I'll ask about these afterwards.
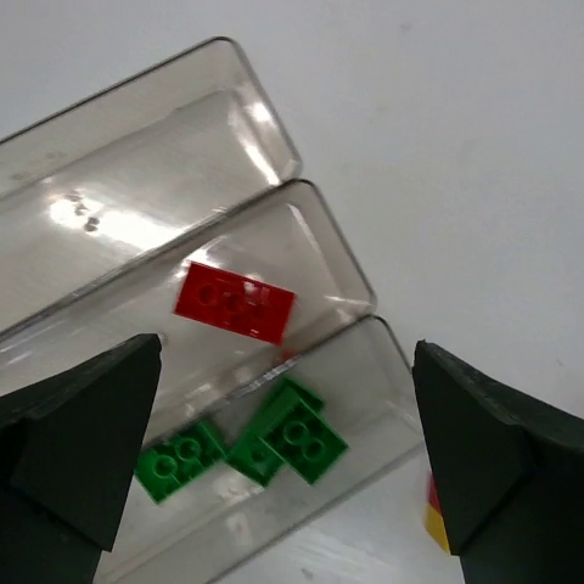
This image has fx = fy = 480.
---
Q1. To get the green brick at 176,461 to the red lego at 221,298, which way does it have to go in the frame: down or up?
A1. Up.

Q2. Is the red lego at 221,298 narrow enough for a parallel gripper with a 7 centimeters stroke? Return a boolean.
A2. True

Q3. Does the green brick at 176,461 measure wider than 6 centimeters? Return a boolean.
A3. False

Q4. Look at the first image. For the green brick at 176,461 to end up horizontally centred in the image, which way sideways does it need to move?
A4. Right.

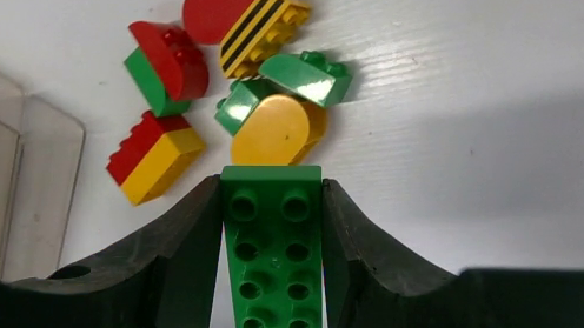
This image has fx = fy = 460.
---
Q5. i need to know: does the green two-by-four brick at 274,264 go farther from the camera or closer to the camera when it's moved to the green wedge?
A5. Farther.

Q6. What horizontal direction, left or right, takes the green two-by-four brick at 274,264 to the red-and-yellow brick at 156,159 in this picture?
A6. Left.

